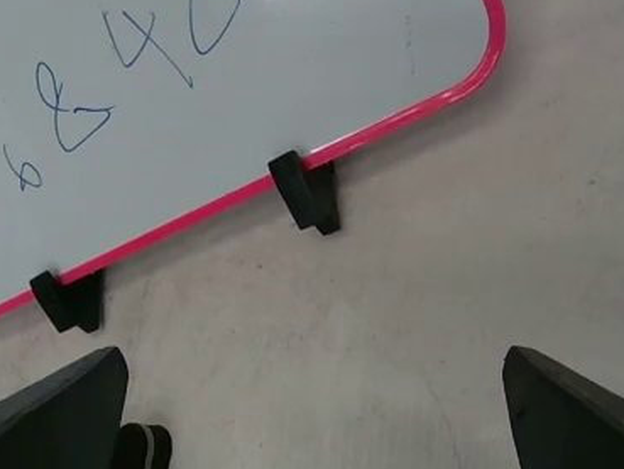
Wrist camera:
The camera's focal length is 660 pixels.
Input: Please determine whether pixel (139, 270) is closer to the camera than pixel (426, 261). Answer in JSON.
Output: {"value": false}
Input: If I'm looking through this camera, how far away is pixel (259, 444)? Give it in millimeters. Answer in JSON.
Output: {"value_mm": 274}
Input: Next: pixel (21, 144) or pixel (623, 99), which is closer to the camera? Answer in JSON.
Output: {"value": "pixel (623, 99)"}
